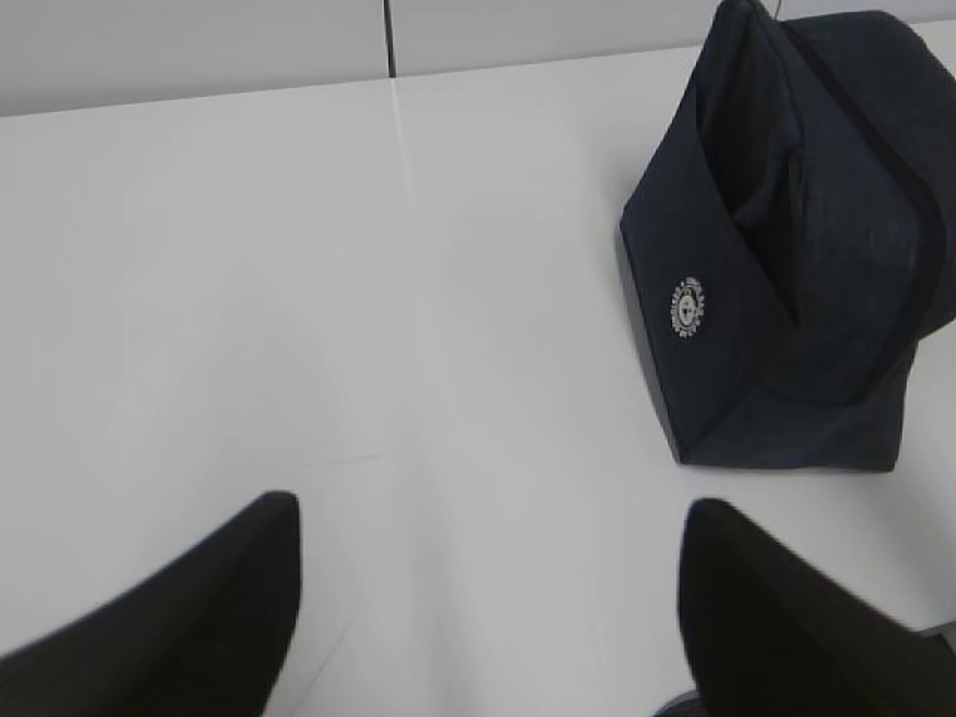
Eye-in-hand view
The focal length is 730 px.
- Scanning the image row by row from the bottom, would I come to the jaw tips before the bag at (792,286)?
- yes
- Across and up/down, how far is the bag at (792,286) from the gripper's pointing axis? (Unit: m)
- 0.136m to the right, then 0.025m down
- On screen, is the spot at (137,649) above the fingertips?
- no
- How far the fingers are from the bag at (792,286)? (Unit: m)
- 0.254m
